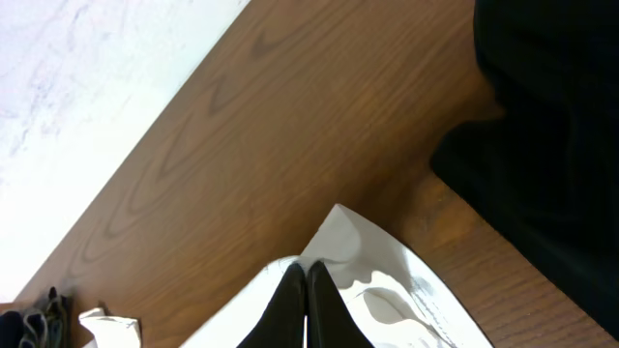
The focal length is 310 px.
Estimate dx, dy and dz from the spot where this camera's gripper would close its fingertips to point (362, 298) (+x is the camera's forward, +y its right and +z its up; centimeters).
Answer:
(8.6, 3.2, -3.8)

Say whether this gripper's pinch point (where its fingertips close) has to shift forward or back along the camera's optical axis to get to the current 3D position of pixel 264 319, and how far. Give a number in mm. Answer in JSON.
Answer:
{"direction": "back", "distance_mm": 33}

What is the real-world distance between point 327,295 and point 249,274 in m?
0.233

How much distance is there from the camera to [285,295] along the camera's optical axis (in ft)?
0.236

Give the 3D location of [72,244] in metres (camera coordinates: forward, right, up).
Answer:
(0.658, -0.497, -0.152)

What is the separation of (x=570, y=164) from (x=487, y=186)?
0.116 feet

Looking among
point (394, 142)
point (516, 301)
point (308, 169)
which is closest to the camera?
point (516, 301)

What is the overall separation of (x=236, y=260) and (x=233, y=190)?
2.80 inches

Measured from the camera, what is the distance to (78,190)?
0.586 m

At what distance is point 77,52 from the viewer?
14.78 inches

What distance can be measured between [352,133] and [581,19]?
0.465 feet

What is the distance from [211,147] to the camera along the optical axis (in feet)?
1.222

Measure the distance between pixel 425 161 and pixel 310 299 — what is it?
152 millimetres

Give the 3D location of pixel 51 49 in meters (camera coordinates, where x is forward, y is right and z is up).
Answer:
(0.364, -0.299, 0.144)

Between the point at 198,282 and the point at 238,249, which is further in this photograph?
the point at 198,282

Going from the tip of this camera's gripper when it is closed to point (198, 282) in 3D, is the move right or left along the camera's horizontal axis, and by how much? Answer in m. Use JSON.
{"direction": "left", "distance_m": 0.116}

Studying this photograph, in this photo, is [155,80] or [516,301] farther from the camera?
[155,80]

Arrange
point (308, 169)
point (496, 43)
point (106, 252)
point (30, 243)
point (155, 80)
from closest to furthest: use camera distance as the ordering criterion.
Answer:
1. point (496, 43)
2. point (308, 169)
3. point (155, 80)
4. point (106, 252)
5. point (30, 243)

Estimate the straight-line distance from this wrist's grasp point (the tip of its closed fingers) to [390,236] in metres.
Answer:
0.116

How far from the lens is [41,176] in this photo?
1.729 feet

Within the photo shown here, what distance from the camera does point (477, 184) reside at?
0.167 m

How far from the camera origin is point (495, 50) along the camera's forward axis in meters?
0.177

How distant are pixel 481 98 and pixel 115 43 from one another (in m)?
0.404

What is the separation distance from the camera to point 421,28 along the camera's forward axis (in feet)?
0.729

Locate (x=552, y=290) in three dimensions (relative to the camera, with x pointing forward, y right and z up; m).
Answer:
(0.148, 0.118, -0.056)

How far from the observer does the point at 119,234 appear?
0.502 meters

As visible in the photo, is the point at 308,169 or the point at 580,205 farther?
the point at 308,169
